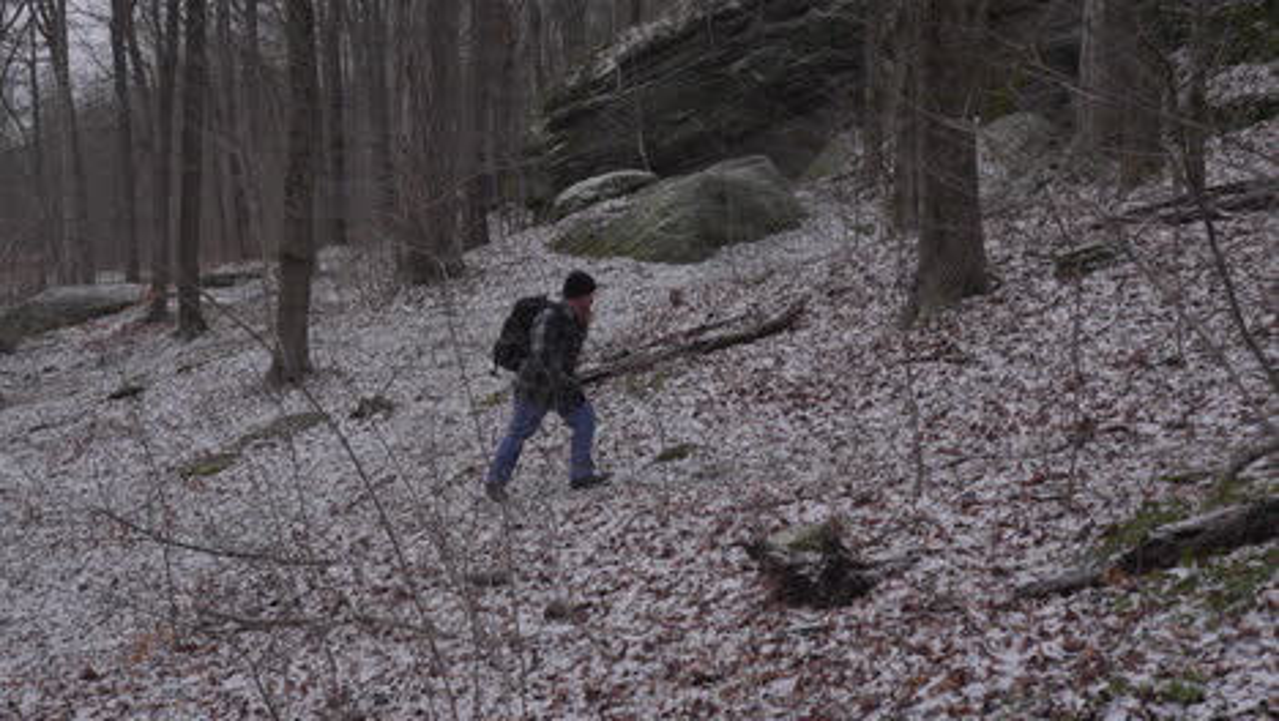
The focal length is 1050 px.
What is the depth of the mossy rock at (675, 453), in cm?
853.1
